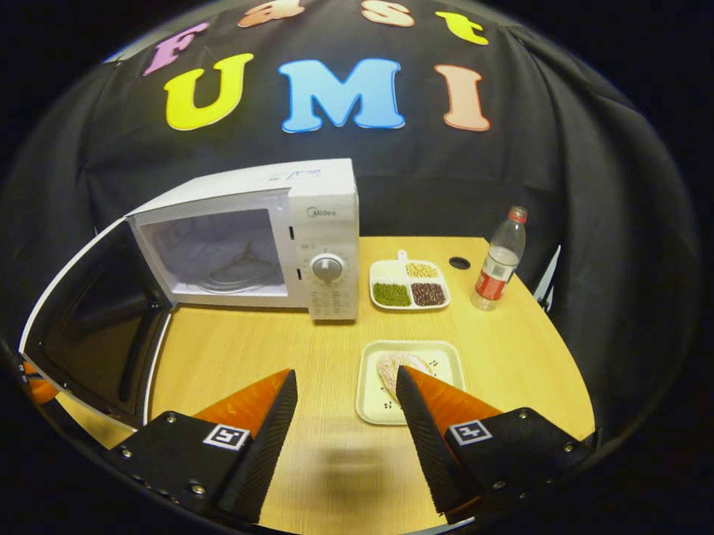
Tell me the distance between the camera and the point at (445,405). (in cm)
Approx. 9.5 centimetres.
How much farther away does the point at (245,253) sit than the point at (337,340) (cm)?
Approx. 10.9 centimetres.
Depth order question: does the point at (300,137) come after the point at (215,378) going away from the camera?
Yes.
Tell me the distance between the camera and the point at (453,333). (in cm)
Approx. 37.5 centimetres.
